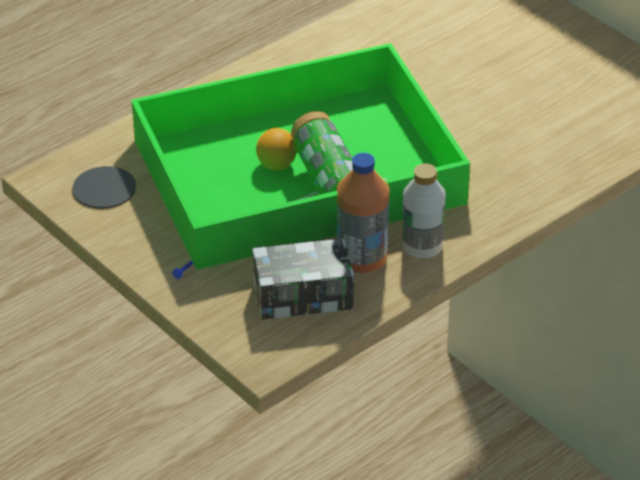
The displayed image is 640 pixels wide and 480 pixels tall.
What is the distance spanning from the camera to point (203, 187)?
118.84 inches

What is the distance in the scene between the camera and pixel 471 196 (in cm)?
300.7

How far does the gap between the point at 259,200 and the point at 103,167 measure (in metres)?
0.236

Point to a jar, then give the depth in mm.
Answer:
(321, 151), 2951 mm

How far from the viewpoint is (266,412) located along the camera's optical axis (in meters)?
3.996

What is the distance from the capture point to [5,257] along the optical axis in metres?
4.326

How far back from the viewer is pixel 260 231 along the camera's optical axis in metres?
2.888

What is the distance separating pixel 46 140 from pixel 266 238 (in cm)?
180.1

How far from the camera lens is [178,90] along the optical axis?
307.0 cm

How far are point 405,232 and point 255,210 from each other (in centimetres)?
20.7

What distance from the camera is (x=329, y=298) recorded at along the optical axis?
2.811 m

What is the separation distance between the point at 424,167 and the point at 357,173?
102mm

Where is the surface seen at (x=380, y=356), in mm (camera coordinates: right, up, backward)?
(117, -224, -4108)

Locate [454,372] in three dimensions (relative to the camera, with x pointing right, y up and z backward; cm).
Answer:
(25.7, -25.3, -407.5)

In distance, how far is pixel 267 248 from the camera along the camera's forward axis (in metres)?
2.831

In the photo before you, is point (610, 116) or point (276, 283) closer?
point (276, 283)

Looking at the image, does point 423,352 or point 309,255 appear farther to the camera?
point 423,352

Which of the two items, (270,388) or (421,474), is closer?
(270,388)
